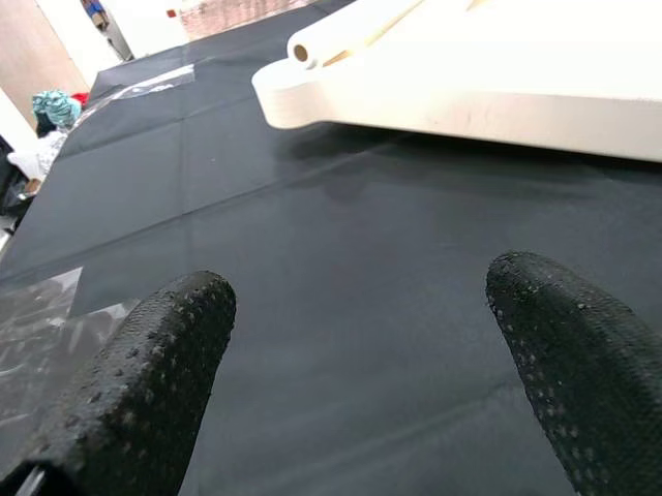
### Judge whether point 291,64 lies more than 20 centimeters away from the camera. (yes/no)
Yes.

### Tell me how far into the scene point 323,421 sits, measured from the camera.
Around 15.4 centimeters.

### What depth does the camera see point 483,145 at?
Around 27.0 centimeters.

### Point 46,249 is how far from the camera?
Around 29.3 centimeters.

